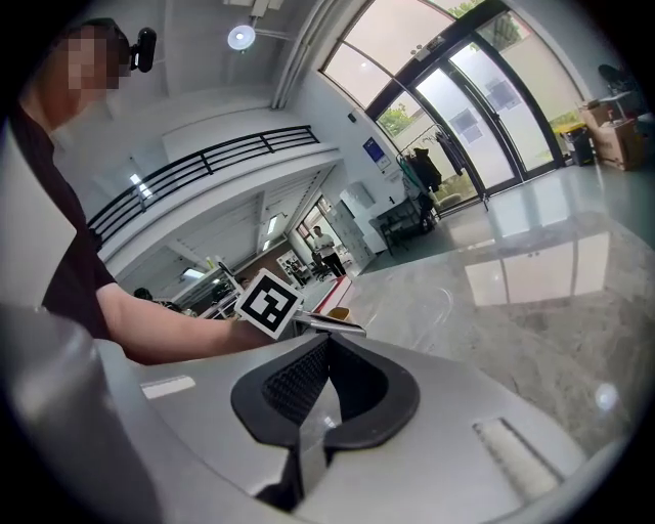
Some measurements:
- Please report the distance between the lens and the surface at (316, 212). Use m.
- Estimated at 5.11 m.
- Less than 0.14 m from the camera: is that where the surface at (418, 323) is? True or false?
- false
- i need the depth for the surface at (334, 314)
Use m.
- Maybe 0.48 m.
